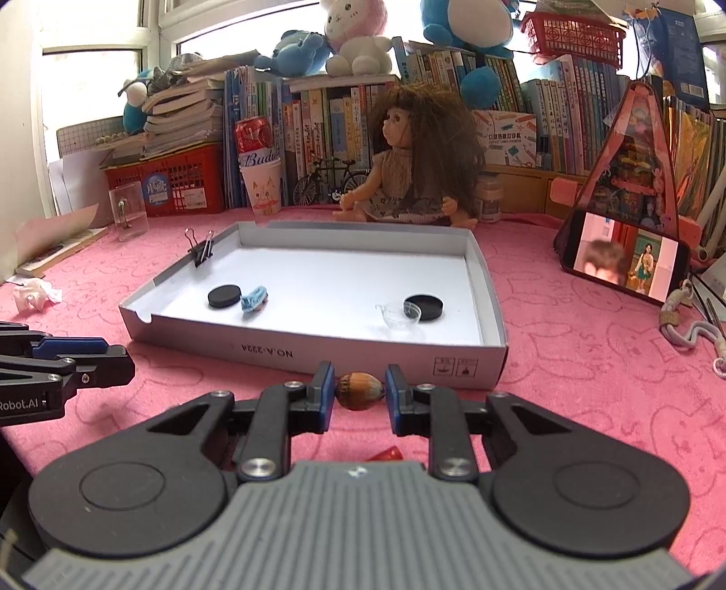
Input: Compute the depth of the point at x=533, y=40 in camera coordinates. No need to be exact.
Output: 18 inches
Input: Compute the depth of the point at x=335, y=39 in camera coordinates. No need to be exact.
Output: 23 inches
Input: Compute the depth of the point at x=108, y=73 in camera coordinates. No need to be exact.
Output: 24 inches
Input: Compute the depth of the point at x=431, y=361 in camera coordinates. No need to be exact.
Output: 8 inches
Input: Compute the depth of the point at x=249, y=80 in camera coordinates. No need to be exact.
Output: 22 inches
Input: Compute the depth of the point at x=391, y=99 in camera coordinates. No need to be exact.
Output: 18 inches
